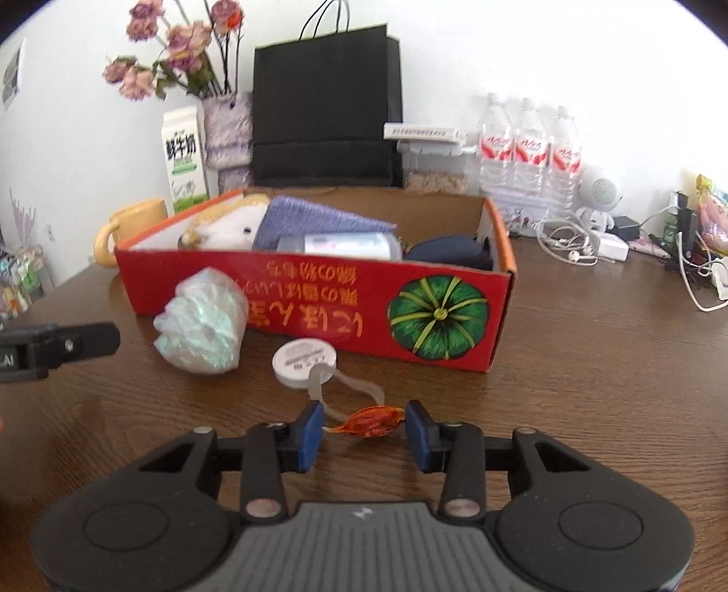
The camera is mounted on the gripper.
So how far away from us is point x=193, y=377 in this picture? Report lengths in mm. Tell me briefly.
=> In this image, the depth of point x=193, y=377 is roughly 209 millimeters.
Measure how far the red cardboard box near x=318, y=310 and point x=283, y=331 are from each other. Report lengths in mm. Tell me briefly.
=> The red cardboard box near x=318, y=310 and point x=283, y=331 sit about 37 millimeters from each other.
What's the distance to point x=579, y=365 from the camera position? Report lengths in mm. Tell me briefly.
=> The z-distance from the camera to point x=579, y=365 is 213 millimeters.
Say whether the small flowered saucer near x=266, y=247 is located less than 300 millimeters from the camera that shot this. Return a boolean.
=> I'd need a view that shows the small flowered saucer, and this one doesn't.
